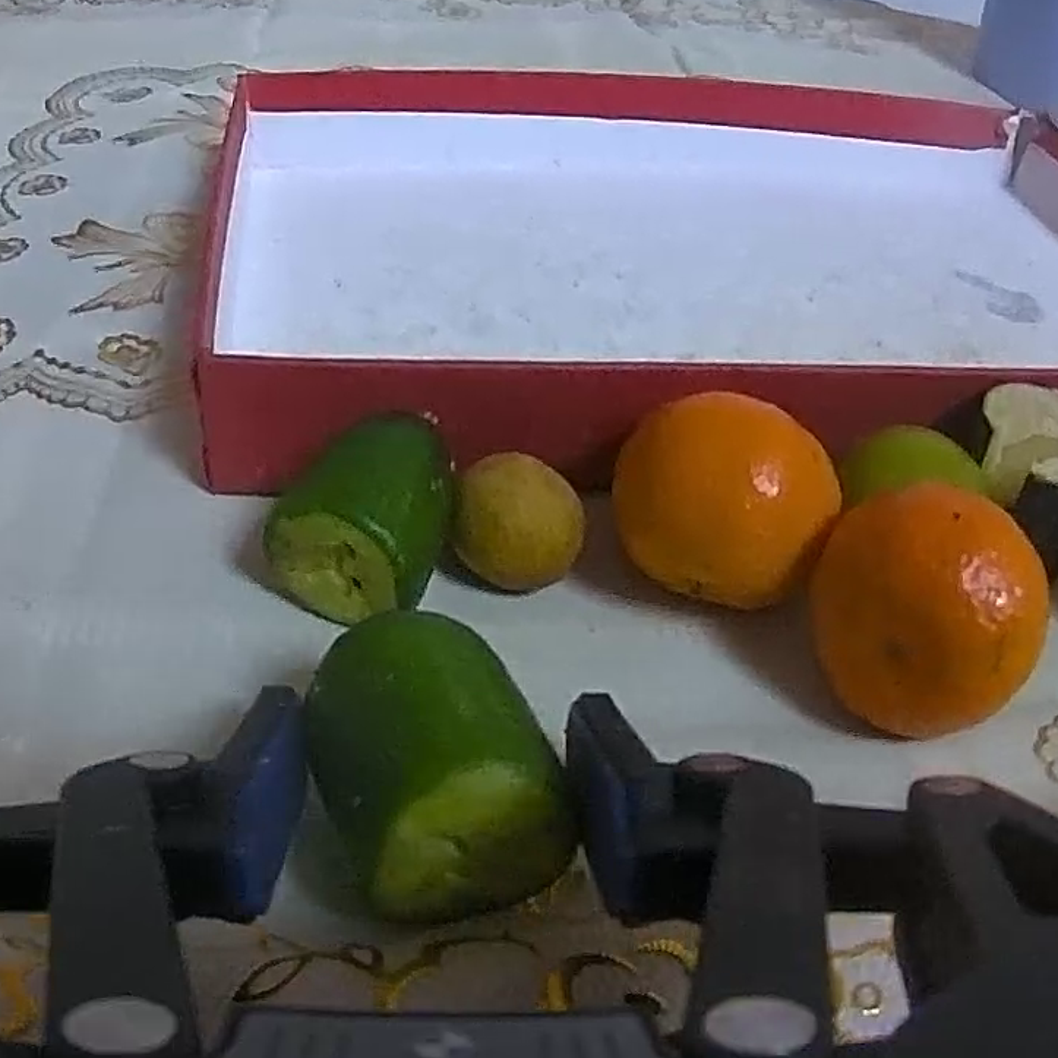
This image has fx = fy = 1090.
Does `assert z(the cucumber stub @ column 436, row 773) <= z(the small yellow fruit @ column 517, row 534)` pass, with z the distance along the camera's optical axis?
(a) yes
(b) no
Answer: a
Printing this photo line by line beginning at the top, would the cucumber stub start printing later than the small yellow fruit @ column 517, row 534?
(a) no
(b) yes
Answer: b
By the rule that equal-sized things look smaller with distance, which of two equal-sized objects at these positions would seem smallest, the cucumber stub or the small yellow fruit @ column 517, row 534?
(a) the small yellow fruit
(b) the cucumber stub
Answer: a
